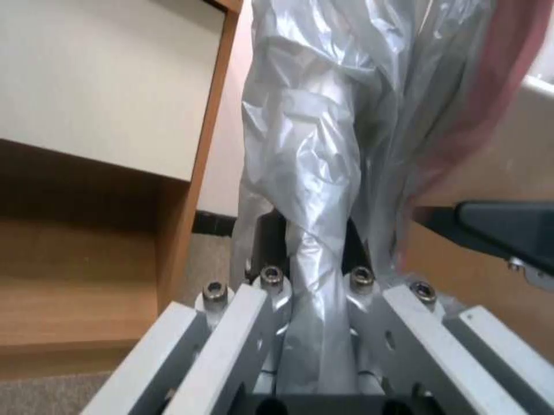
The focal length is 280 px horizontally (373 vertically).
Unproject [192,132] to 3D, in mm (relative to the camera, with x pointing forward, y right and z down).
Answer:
(309, -92, -60)

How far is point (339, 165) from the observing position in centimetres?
11.1

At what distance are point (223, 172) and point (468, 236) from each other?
58.7 centimetres

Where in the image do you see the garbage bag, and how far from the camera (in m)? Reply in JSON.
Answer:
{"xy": [320, 189], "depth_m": 0.109}

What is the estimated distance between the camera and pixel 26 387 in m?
0.372

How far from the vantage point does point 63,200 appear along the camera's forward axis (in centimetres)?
54.5

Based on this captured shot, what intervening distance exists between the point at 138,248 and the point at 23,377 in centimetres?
21.5

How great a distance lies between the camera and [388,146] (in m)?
0.144

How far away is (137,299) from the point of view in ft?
1.507

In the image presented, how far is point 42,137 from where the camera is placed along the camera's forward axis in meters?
0.258

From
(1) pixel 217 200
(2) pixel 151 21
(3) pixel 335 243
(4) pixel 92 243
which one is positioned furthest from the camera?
(1) pixel 217 200

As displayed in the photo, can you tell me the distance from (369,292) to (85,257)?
0.524m

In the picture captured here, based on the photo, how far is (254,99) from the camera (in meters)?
0.140

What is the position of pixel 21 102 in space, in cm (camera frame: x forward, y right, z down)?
(24.2, -22.2, -6.7)

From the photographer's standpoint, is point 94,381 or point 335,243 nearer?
point 335,243

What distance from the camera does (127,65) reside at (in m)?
0.259

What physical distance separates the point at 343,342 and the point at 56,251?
53.3 centimetres

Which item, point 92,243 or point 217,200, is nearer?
point 92,243
